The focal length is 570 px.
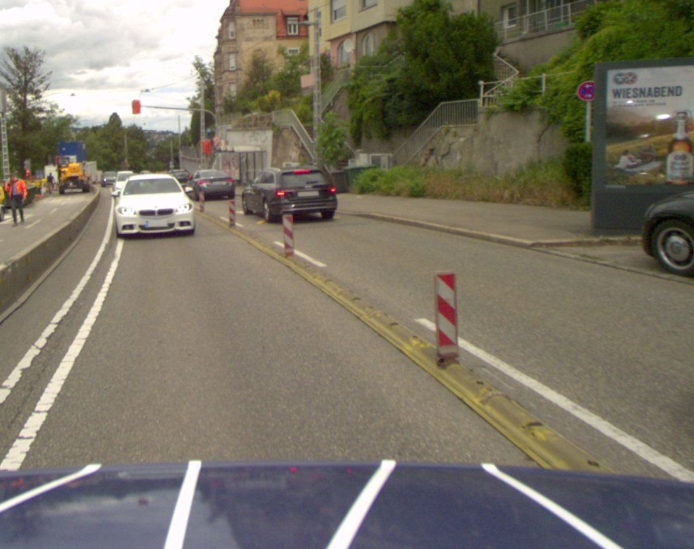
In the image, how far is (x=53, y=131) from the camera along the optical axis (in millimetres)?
65463

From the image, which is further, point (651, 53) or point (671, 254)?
point (651, 53)

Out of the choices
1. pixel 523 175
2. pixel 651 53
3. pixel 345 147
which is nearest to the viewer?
pixel 651 53

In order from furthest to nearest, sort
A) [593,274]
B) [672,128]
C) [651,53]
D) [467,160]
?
[467,160] → [651,53] → [672,128] → [593,274]

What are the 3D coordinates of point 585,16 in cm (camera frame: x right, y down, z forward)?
(784, -883, 2103)

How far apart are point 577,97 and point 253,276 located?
857cm

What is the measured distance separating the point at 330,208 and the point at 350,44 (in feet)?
78.8

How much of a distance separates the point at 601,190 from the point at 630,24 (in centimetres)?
475

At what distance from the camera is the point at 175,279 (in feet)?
27.3

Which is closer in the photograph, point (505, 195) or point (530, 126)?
point (505, 195)

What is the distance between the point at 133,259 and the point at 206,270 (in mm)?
1950

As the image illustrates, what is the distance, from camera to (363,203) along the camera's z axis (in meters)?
19.6

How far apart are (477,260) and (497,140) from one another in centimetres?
1033

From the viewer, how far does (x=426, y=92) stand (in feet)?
73.4

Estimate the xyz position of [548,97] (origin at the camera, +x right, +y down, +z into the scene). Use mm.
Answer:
(5165, -4780, 16588)

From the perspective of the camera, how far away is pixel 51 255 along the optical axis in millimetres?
8880

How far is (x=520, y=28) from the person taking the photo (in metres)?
23.7

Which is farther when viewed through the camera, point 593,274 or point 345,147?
point 345,147

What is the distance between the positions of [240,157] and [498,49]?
19.8 meters

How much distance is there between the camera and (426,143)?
22.0 meters

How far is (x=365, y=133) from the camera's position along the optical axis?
28.3m

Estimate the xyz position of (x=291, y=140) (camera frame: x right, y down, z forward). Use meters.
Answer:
(-3.20, -7.64, 32.62)

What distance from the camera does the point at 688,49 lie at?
1246cm
